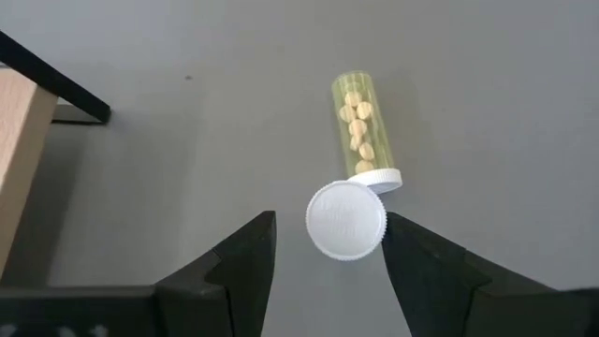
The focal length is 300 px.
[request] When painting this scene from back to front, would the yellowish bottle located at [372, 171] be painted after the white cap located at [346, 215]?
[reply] no
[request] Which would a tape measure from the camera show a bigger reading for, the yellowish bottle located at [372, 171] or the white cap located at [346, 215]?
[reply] the yellowish bottle
